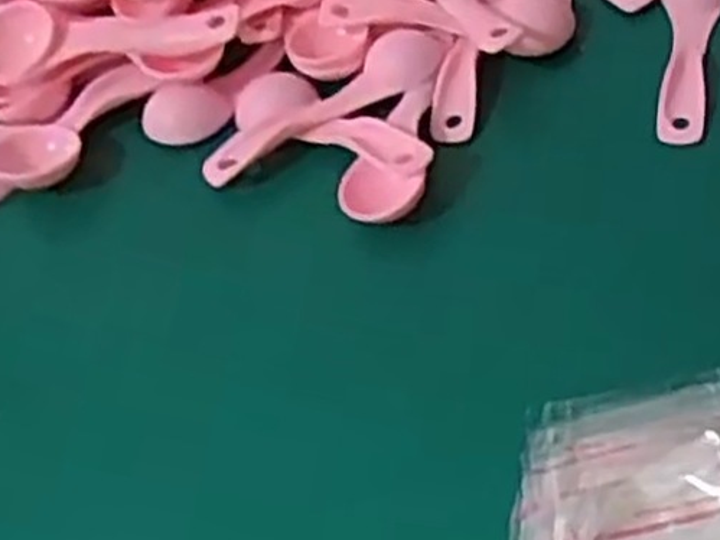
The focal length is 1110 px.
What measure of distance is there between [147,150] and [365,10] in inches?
4.38

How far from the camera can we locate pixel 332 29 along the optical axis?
0.51 metres

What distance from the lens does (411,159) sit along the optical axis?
0.46 metres

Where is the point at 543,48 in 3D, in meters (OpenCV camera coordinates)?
(0.080, -0.098, 0.485)

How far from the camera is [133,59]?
52.0 centimetres

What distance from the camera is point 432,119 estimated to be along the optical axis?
487mm

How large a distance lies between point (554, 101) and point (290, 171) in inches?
4.49

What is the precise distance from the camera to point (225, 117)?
525mm

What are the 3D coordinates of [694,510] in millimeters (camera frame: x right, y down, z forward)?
(105, 76, 344)

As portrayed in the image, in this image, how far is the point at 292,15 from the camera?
525mm

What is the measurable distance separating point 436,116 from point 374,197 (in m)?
0.06

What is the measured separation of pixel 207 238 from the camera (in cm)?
48.5

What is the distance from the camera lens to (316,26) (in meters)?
0.52

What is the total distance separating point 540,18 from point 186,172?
16.3 cm

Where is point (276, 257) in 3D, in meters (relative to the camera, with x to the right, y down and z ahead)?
(-0.030, -0.006, 0.472)

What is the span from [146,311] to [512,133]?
0.16 metres

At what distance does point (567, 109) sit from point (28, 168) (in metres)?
0.23

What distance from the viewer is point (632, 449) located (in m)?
0.37
